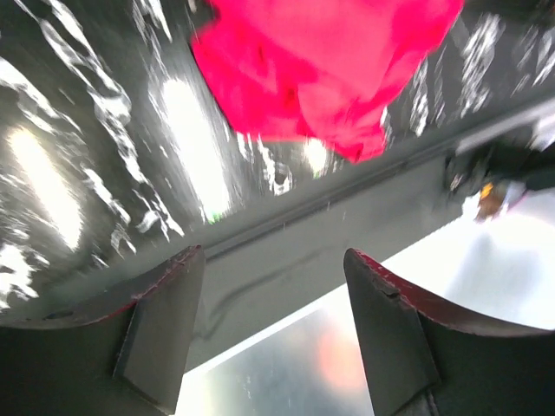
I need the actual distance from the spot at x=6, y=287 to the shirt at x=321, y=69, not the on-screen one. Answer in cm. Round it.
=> Approx. 34 cm.
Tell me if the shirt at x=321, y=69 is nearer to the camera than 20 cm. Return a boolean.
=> False
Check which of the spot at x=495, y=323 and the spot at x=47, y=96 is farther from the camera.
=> The spot at x=47, y=96.
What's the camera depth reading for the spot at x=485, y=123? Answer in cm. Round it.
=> Approx. 51 cm.
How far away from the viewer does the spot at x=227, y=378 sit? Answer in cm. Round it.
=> Approx. 41 cm.
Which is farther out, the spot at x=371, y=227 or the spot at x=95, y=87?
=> The spot at x=371, y=227.
